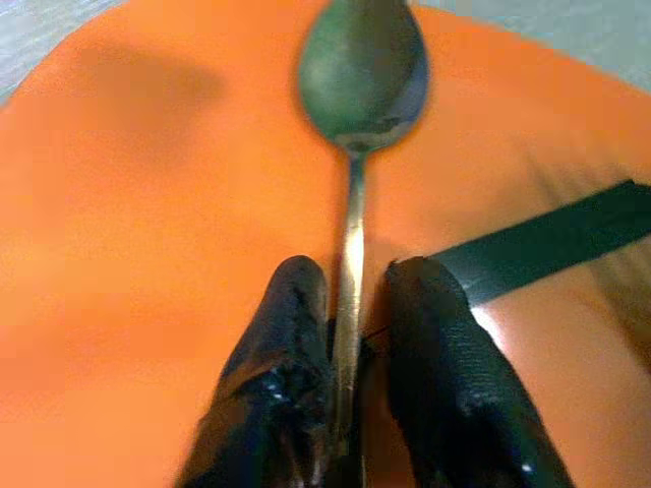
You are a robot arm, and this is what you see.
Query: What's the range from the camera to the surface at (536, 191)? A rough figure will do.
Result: 4 inches
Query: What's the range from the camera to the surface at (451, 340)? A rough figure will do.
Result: 3 inches
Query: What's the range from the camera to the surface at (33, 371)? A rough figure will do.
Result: 4 inches
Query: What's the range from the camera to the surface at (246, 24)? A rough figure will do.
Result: 5 inches
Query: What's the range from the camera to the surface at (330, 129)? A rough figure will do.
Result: 4 inches
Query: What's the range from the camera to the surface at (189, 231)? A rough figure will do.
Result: 4 inches
